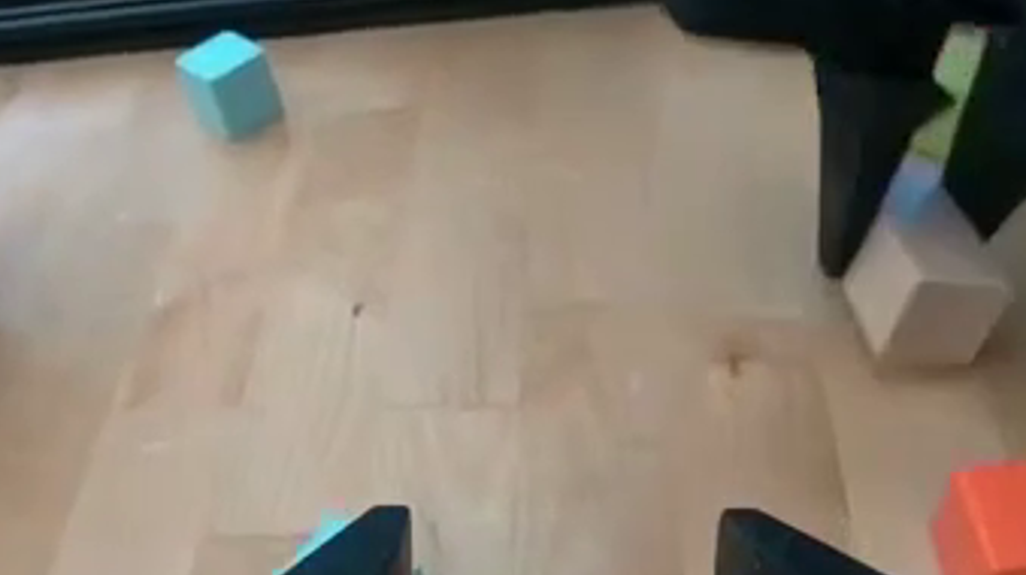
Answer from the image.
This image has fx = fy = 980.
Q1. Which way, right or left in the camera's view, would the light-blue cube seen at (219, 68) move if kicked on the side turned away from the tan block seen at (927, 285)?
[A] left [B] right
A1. B

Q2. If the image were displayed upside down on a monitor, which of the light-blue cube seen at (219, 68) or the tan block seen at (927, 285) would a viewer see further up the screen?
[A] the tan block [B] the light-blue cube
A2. A

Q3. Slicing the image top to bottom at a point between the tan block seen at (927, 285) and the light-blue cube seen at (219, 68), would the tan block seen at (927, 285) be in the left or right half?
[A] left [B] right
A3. B

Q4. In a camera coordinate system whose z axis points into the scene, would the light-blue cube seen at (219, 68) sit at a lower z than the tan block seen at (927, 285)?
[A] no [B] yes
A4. A

